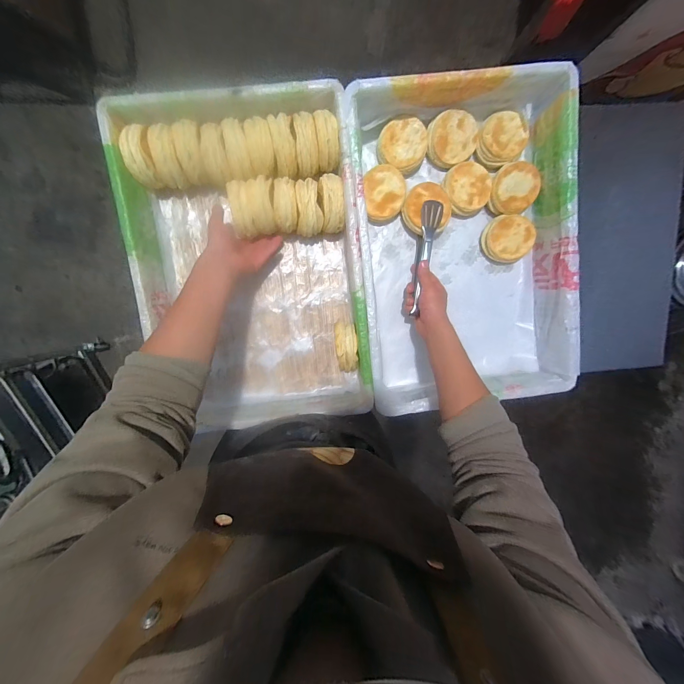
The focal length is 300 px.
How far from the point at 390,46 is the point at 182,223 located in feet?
4.560

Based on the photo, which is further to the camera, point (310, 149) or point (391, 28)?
point (391, 28)

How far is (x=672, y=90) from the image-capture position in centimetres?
78.5

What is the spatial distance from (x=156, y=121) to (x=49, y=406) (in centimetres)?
121.8

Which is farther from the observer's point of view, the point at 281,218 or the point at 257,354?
the point at 257,354

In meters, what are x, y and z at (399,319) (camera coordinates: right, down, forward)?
(0.131, -0.052, 0.695)

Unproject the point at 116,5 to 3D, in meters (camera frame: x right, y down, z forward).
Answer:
(-0.940, -1.403, 1.261)

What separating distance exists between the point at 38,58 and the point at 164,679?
1.932 metres

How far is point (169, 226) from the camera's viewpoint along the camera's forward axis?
2.065 ft

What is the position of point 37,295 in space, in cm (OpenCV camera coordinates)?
(-145.3, -22.1, 144.2)

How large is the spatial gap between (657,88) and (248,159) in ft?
3.470

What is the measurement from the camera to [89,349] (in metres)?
1.440

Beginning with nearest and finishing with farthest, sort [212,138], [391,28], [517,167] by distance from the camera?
[212,138]
[517,167]
[391,28]

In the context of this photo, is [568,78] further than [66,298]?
No

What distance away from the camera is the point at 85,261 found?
1.459 metres

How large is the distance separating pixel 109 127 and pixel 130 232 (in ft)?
0.547

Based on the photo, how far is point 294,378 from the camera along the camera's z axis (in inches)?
27.33

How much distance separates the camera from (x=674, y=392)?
66.37 inches

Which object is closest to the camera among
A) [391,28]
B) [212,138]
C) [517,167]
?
[212,138]

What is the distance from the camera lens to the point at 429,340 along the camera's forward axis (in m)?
0.561

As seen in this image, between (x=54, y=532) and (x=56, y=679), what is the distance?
3.66 inches

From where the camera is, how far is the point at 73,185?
136.7 cm

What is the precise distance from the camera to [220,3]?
4.278 ft
